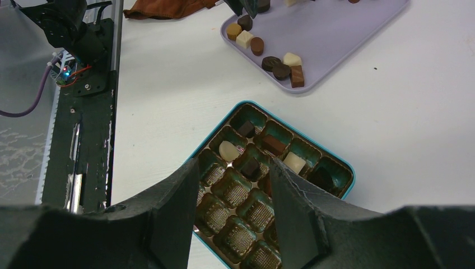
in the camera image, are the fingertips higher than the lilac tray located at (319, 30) No.
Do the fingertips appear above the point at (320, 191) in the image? Yes.
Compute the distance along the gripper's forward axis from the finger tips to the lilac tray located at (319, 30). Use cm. Roughly 34.7 centimeters.
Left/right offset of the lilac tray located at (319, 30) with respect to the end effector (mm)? Right: 153 millimeters.
